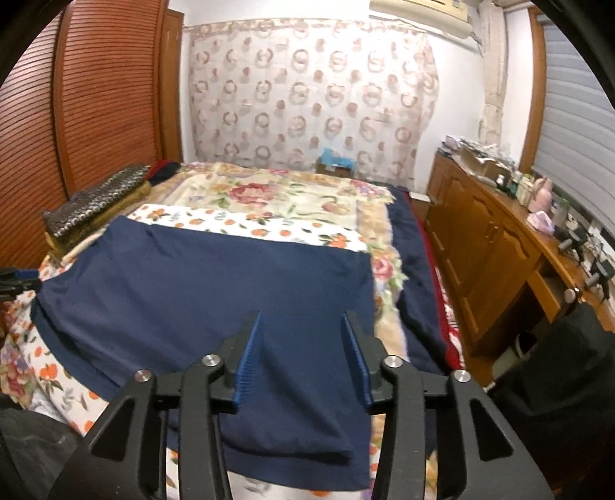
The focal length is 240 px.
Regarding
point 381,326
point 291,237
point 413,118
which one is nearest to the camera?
point 291,237

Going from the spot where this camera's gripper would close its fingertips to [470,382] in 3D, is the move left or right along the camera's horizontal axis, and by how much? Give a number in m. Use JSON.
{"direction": "right", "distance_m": 0.058}

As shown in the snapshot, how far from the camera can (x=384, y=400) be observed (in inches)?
2.44

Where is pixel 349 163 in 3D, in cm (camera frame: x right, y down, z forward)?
(41.7, -78.7, 191.3)

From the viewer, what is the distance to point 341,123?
6.034 ft

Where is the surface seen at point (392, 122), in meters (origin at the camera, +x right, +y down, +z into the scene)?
(0.794, -1.144, 1.710)

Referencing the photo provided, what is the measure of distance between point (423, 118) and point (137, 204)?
216.2cm

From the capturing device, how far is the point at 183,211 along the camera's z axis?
1.557 feet

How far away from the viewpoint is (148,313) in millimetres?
250

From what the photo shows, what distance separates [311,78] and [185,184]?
141.0cm

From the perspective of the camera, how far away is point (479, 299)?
1041 millimetres

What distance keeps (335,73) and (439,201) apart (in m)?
1.417

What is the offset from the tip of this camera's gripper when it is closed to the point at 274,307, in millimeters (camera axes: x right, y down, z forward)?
(-32, 26, 150)

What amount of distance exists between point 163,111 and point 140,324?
1492 mm

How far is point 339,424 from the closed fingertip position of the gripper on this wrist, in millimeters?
116

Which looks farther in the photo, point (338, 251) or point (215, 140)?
point (215, 140)

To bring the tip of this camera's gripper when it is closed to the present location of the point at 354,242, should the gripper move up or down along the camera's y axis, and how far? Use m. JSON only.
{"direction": "up", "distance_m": 0.058}

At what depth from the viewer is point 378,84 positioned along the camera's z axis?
1548 millimetres

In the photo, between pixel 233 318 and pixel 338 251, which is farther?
pixel 338 251

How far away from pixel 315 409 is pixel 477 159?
1674 mm

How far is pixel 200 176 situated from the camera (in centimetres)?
131.2

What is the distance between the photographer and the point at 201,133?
2.041 meters

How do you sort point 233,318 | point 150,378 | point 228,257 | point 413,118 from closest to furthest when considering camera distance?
point 150,378 < point 233,318 < point 228,257 < point 413,118

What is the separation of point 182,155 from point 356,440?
270.1cm

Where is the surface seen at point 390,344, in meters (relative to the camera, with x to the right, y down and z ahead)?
(0.230, 0.230, 0.549)

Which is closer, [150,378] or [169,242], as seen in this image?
[150,378]

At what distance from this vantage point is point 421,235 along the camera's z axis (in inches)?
38.86
